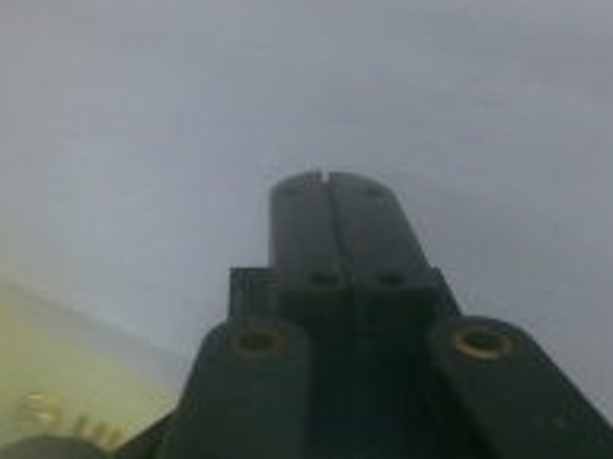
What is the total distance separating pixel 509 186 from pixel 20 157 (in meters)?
0.10

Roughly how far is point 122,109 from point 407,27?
0.216 feet

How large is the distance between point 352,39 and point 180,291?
6.8 centimetres

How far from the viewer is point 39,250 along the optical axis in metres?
0.13

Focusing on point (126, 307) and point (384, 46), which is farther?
point (384, 46)

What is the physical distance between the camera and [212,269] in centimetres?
13.0

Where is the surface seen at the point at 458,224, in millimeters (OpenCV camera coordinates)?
(29, -1, 136)

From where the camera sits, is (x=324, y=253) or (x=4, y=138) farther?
(x=4, y=138)

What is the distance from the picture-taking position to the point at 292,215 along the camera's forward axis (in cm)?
9.2

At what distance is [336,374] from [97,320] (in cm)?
6.2

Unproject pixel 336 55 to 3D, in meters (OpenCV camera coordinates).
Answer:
(0.007, -0.038, 0.152)

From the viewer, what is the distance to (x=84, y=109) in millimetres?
144

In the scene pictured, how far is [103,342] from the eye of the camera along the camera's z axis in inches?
4.89

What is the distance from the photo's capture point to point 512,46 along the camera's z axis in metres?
0.15

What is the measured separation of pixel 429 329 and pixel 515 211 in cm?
6.7

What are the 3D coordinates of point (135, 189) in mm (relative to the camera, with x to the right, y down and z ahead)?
(-34, -8, 137)

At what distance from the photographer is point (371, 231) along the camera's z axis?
0.09 metres

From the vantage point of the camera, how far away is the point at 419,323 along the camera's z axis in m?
0.08

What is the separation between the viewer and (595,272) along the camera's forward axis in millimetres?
132

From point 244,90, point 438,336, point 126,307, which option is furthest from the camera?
point 244,90

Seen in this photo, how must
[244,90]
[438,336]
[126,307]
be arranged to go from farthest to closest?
1. [244,90]
2. [126,307]
3. [438,336]

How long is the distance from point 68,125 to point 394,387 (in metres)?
0.10
